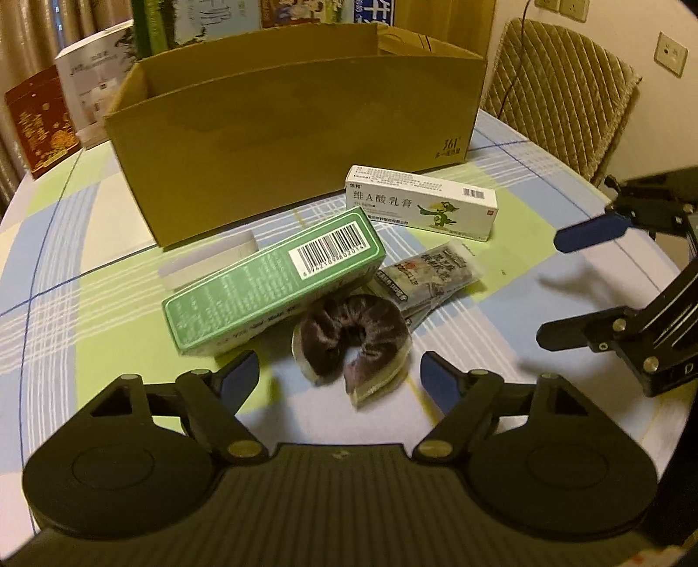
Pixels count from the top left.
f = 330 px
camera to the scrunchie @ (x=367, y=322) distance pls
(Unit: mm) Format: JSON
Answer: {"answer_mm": 166}
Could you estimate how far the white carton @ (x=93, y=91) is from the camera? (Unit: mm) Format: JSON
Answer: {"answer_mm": 324}
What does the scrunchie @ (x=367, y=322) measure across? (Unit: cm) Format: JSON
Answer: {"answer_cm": 6.0}
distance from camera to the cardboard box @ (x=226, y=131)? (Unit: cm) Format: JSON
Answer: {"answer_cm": 20.1}
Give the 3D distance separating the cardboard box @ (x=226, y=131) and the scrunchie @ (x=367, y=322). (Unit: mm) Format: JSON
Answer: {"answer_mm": 159}
